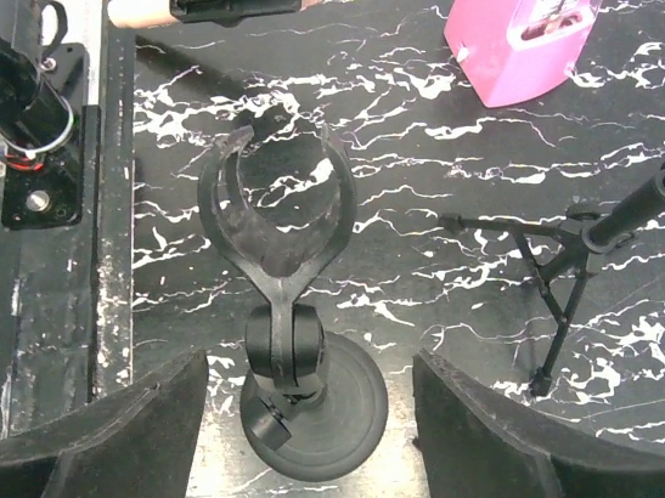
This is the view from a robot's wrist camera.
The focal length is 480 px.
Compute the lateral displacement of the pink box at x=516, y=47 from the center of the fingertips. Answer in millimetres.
Relative to the jaws, the side-to-side position of the pink box at x=516, y=47 is 169 mm to the right.
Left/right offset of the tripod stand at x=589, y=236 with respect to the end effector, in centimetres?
Measured left/right from the fingertips, the tripod stand at x=589, y=236 sits 18.2 cm to the right.
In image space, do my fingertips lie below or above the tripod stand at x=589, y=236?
The fingertips appear below the tripod stand at x=589, y=236 in the shot.
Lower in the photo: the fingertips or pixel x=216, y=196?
The fingertips are lower in the photo.
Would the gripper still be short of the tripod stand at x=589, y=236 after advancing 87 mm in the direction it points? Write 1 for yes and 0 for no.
1
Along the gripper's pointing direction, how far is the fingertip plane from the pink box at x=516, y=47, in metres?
The fingertips would come level with the pink box at x=516, y=47 after a forward move of 0.330 m.
